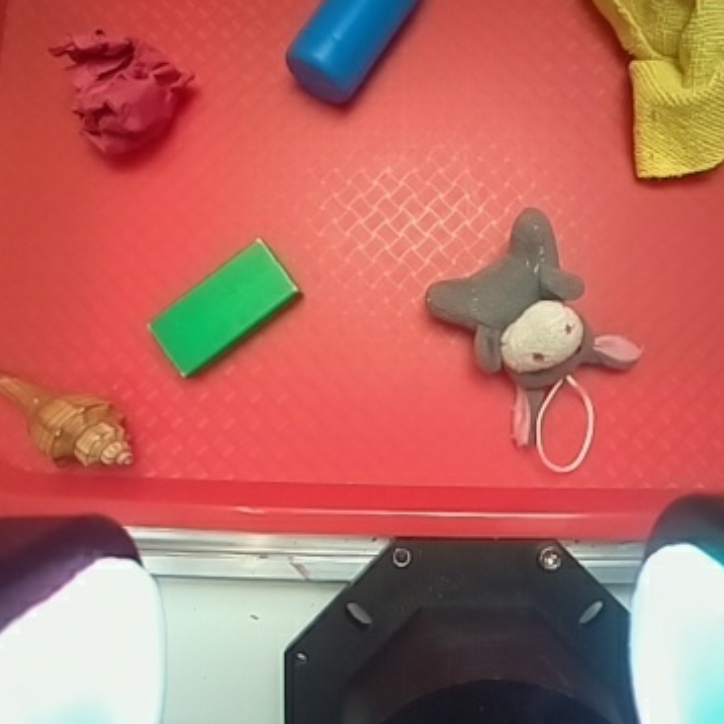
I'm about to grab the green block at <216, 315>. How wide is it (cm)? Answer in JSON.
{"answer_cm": 3.1}

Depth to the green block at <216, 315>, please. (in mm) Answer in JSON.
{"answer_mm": 289}

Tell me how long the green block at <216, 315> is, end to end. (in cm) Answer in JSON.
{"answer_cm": 6.2}

